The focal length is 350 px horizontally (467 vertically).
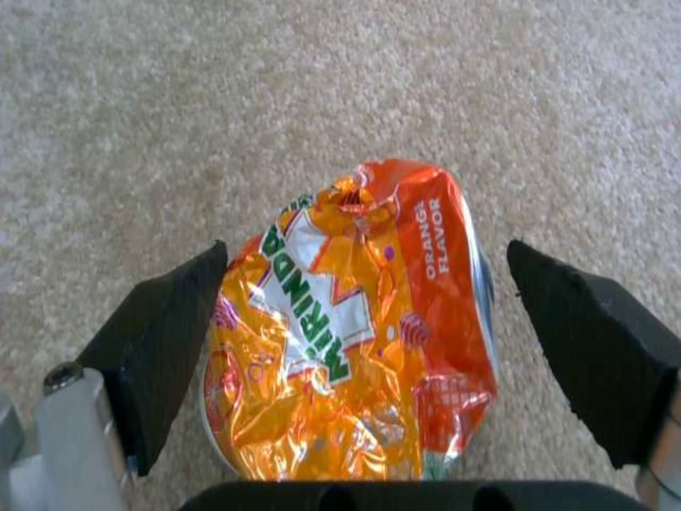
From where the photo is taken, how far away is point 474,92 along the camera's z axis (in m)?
0.20

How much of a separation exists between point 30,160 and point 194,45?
93 millimetres

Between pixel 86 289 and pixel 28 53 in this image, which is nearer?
pixel 86 289

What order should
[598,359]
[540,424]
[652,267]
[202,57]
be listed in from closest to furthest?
[598,359] → [540,424] → [652,267] → [202,57]

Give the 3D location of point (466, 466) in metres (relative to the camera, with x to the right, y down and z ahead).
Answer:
(0.047, 0.060, 0.129)

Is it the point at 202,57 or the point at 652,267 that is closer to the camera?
the point at 652,267

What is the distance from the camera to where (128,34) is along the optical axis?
196 mm

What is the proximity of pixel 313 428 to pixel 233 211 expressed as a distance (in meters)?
0.09

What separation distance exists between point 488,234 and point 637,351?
3.74 inches

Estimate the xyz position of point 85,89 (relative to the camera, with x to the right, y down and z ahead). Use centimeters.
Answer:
(-13.6, -6.7, 18.0)

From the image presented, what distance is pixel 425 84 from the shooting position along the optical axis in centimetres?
20.1

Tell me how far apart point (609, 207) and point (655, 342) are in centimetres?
12.9

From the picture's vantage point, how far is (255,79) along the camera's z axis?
0.631 ft

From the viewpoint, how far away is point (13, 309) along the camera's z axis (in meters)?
0.14

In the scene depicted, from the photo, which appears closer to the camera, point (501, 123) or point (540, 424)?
point (540, 424)

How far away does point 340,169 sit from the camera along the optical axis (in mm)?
174

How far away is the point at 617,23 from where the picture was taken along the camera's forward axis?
0.764 feet

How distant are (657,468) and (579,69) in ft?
0.67

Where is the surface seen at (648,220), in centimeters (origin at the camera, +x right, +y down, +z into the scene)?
(15.9, -1.4, 17.6)

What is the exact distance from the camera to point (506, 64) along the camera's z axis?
212 millimetres

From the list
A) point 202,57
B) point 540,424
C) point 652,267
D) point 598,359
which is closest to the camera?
point 598,359

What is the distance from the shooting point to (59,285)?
141 mm

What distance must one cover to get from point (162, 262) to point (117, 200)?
0.04 metres
